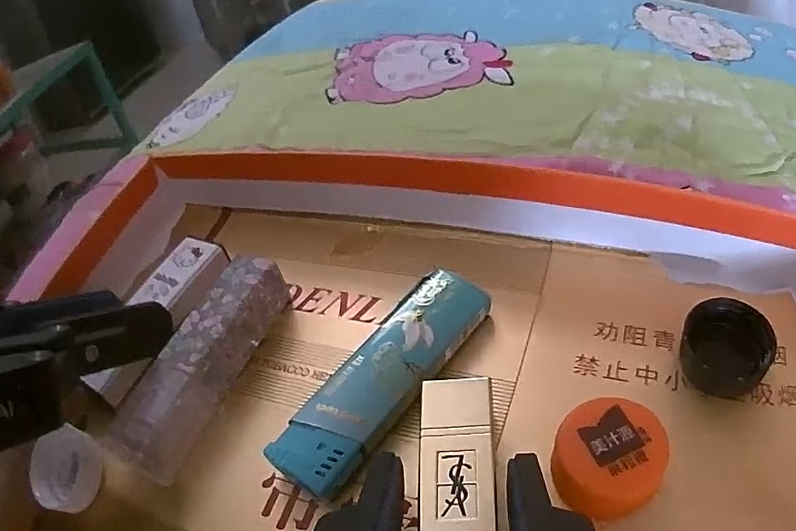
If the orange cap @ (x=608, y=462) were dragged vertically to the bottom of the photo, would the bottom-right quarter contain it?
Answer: yes
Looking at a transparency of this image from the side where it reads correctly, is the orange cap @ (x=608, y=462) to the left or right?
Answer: right
